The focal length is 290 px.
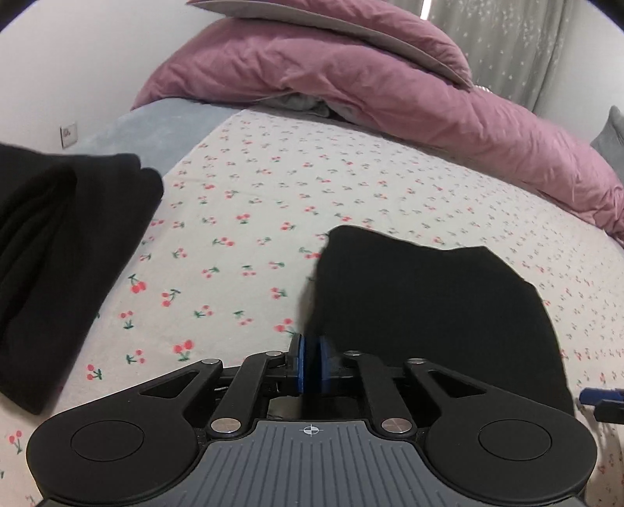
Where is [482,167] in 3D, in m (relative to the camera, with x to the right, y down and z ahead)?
(0.396, -0.240, 0.567)

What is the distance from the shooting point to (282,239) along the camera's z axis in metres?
0.268

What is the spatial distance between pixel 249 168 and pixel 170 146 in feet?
0.433

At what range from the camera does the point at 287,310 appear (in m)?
0.216

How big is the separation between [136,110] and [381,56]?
0.499m

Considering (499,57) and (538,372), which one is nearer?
(538,372)

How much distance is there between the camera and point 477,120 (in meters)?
0.488

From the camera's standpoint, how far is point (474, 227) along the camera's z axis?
1.195 feet

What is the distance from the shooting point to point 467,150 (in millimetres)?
529

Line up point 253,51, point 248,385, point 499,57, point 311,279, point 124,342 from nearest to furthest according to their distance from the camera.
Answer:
1. point 248,385
2. point 124,342
3. point 311,279
4. point 253,51
5. point 499,57

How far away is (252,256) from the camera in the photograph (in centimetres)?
24.6

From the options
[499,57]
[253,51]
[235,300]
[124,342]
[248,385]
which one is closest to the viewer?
[248,385]

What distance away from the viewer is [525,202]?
0.500 meters

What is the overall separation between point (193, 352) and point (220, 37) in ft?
2.102

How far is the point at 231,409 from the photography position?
0.214 feet

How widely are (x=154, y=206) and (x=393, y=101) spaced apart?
472 millimetres

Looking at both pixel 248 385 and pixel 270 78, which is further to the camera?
pixel 270 78

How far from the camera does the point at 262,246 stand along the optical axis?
25.6cm

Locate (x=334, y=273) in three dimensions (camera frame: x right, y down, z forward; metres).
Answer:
(0.016, 0.002, 0.222)

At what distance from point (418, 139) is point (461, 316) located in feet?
1.504

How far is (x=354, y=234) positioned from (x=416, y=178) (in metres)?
0.232

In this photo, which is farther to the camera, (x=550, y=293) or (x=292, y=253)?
(x=550, y=293)

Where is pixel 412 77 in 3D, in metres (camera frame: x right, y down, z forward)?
(0.202, -0.392, 0.469)
